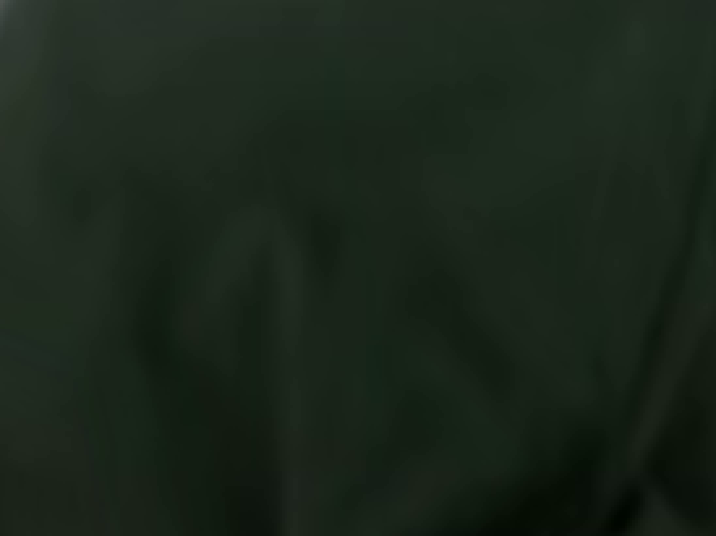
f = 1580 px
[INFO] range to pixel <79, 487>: 316 mm
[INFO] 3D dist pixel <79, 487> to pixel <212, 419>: 32 mm
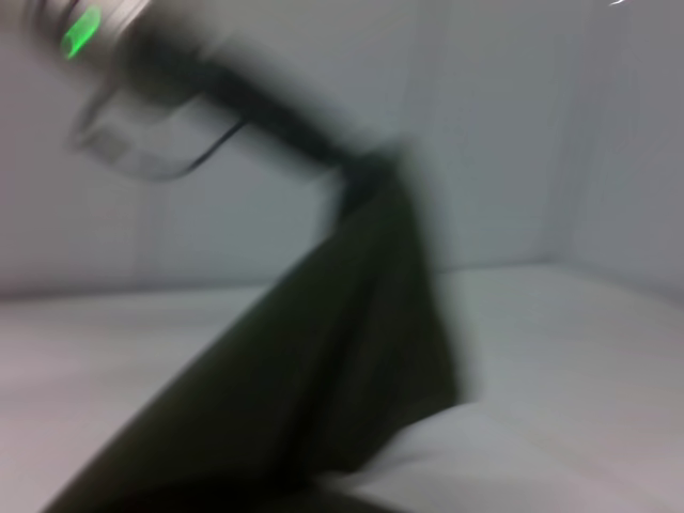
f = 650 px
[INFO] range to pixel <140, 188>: 776 mm
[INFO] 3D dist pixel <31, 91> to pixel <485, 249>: 711 mm
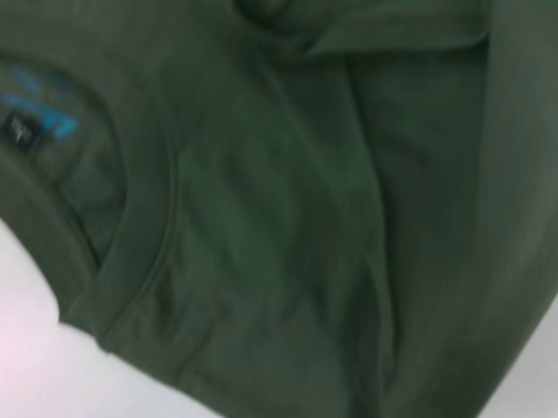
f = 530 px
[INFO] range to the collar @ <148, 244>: 248 mm
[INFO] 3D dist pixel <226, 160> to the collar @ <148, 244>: 54 mm
